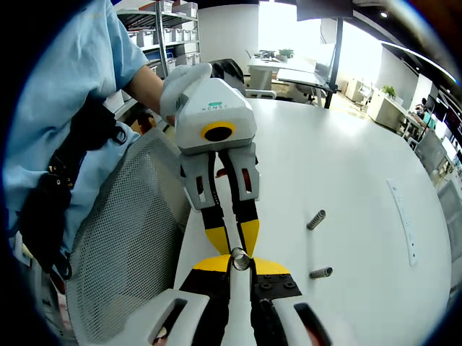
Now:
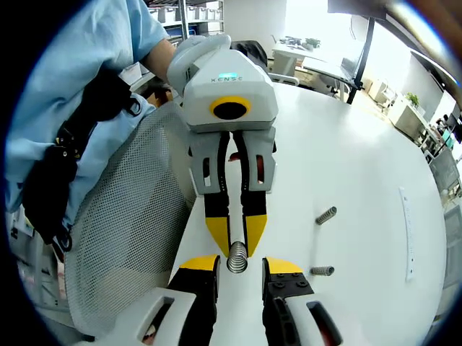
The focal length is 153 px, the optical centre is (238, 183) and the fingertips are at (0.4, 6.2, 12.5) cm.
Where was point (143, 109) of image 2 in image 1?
[128, 137]
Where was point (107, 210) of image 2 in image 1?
[103, 237]
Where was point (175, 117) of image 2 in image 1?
[160, 143]
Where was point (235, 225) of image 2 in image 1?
[232, 234]
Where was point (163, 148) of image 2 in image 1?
[151, 173]
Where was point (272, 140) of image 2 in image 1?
[254, 154]
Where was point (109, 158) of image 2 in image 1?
[100, 186]
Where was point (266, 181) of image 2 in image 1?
[253, 190]
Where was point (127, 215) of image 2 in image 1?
[123, 241]
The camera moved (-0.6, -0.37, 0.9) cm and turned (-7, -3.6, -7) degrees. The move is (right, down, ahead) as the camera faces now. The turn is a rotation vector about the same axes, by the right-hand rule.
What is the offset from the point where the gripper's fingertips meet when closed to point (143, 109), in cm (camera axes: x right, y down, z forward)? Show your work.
Match in image 1: (128, 137)
Lens distortion: too large to triangulate
Depth ≈ 20.3 cm
Right of the camera ≈ -16.3 cm
Down from the camera ≈ -12.7 cm
From the fingertips = (right, down, depth) - fingertips = (-16.3, -12.7, 20.3) - (0.4, 6.2, 12.5) = (-16.7, -18.9, 7.8) cm
Between the fingers? no
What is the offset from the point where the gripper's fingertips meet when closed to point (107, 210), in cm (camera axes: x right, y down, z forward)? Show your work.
Match in image 1: (103, 237)
Lens distortion: too large to triangulate
Depth ≈ 16.7 cm
Right of the camera ≈ -19.7 cm
Down from the camera ≈ 4.0 cm
From the fingertips = (right, down, depth) - fingertips = (-19.7, 4.0, 16.7) - (0.4, 6.2, 12.5) = (-20.1, -2.2, 4.2) cm
Between the fingers? no
